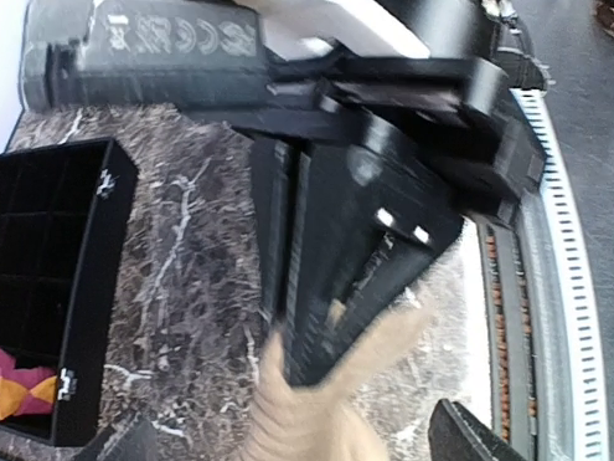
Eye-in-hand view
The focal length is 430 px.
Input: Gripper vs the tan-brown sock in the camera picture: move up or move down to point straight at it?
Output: down
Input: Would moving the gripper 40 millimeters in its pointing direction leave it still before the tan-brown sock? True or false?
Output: False
